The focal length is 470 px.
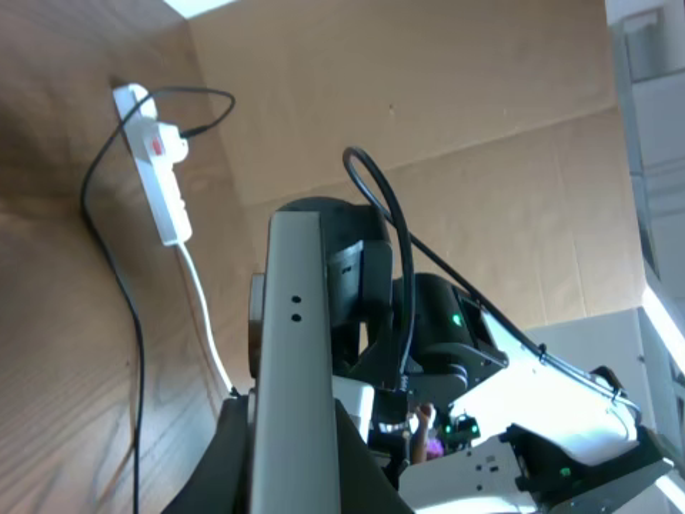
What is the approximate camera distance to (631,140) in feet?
10.19

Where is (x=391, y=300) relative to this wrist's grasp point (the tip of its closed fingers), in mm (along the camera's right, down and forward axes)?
(38, -8, 187)

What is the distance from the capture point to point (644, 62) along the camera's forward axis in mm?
3030

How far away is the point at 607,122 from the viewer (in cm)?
94.1

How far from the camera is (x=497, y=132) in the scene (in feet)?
3.15

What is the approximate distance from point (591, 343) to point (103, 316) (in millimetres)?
3832

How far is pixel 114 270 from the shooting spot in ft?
1.53

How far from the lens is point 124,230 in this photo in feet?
1.67

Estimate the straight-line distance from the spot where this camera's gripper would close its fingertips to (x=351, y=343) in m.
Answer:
0.21

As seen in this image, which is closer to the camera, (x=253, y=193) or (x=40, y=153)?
(x=40, y=153)

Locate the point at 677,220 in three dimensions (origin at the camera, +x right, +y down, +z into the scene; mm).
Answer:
(2146, -235, 3164)

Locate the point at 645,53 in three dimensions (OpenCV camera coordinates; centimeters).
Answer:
(186.5, -125.8, 302.0)

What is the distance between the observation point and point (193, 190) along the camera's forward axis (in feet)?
2.49

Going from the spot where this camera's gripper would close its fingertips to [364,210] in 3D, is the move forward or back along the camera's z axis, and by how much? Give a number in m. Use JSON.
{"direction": "forward", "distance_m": 0.177}

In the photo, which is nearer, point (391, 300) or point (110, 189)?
point (391, 300)

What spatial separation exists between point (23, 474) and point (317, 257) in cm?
32.3

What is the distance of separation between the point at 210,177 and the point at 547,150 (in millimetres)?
666

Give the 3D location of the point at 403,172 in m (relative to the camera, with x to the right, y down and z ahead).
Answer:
(0.124, -0.178, 0.986)

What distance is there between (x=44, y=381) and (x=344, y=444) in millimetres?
358

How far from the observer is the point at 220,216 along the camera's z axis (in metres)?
0.87

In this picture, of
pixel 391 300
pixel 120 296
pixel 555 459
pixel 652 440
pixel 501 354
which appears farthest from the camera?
pixel 120 296

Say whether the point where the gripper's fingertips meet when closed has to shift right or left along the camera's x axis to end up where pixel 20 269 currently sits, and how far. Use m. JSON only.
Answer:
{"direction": "left", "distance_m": 0.242}

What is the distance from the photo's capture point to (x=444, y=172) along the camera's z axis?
98.1 centimetres

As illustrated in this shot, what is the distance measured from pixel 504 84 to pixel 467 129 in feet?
0.35

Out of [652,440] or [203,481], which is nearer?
[203,481]

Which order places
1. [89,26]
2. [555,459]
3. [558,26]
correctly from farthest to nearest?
[558,26], [89,26], [555,459]

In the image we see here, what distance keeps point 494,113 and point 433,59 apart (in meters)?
0.16
